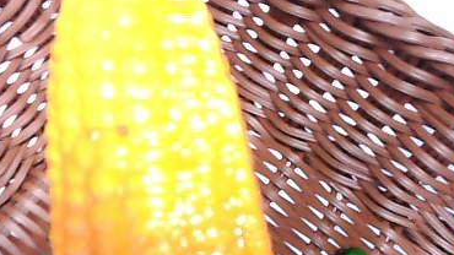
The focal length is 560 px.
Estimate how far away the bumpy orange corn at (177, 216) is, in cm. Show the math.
True size ≈ 4.1 cm
Edges: (51, 230), (261, 207)
Size in pixels = √((261 - 51)² + (230 - 207)²) = 211 px
Distance = focal length × true size / size in pixels = 560 × 4.1 / 211 = 10.9 cm
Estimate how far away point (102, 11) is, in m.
0.102
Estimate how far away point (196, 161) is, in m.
0.101
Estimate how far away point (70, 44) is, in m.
0.104
